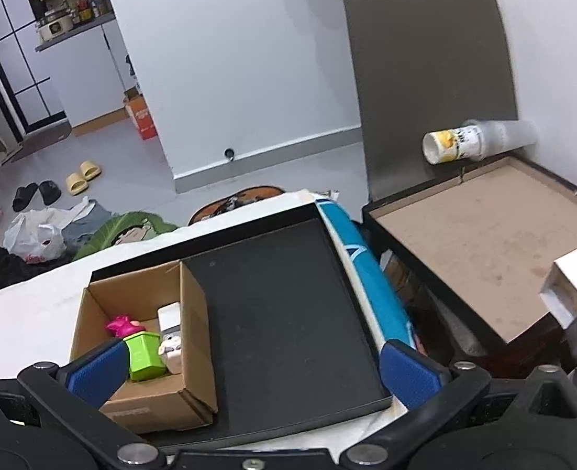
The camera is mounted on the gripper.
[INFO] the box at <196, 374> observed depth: 0.405 meters.
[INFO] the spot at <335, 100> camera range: 1.643 meters.
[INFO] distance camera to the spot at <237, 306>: 0.561 meters.
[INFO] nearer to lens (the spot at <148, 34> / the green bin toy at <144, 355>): The green bin toy at <144, 355>.
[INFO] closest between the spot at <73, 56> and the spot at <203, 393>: The spot at <203, 393>.
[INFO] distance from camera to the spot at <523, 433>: 0.055 meters.
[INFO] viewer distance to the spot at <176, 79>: 1.427 meters.
